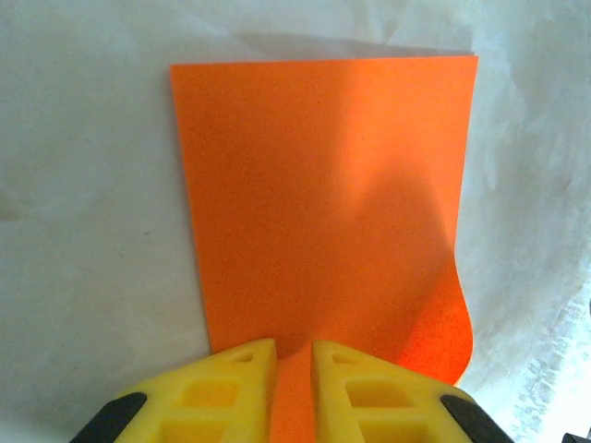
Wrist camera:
From the jaws, how far left or right is the sheet @ (323, 202)? Give it in meters.
right 0.007 meters
What's the remaining forward stroke to the sheet @ (323, 202)? Give it in meters.
0.014 meters
What vertical correction in the tool frame aligns the tool tip with the sheet @ (323, 202)? Give it in meters.
up 0.038 meters
